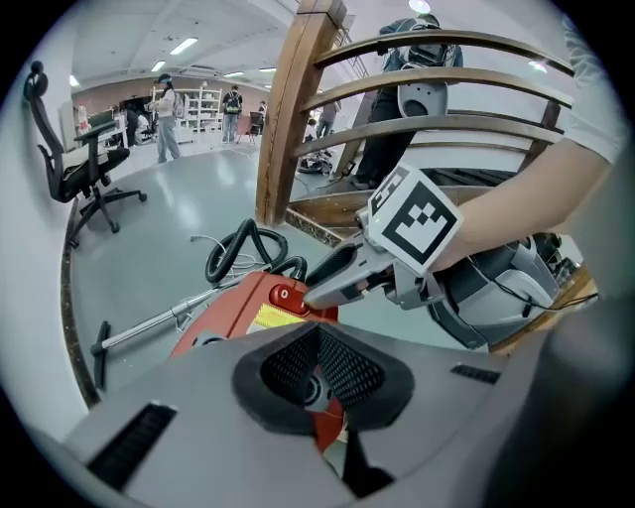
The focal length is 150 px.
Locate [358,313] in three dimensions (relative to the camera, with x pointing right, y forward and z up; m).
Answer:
(0.199, 0.687, -0.306)

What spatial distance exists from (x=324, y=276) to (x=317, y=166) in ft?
7.307

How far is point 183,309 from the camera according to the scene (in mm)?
403

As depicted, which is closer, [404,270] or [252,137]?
[404,270]

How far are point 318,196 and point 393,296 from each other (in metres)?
0.780

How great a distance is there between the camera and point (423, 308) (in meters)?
0.818

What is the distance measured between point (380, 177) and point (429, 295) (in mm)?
1309

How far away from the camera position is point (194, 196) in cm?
94.6

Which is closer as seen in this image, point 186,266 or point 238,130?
point 186,266

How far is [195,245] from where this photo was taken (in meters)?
0.667

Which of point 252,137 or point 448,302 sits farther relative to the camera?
point 252,137

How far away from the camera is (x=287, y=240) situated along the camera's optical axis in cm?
90.7

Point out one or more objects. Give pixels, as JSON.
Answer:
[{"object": "white ring", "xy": [284, 295]}]

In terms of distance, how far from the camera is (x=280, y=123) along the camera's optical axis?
0.542 metres

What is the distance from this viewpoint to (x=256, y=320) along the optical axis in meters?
0.159

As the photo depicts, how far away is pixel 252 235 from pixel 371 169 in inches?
44.59

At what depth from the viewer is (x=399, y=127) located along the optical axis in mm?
419

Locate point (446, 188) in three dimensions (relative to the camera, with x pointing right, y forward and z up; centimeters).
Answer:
(57.8, 51.9, 28.1)
